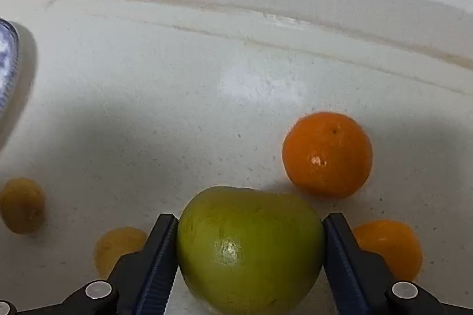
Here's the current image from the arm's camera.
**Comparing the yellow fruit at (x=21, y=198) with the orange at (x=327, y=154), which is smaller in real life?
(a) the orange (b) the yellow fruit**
(b)

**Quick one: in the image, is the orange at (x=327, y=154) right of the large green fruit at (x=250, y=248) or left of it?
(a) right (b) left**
(a)

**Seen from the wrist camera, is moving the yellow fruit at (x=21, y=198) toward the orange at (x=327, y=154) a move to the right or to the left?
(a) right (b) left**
(a)

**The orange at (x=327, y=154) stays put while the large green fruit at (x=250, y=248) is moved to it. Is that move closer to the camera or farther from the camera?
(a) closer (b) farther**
(b)

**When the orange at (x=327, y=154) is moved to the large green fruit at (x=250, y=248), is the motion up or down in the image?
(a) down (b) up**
(a)

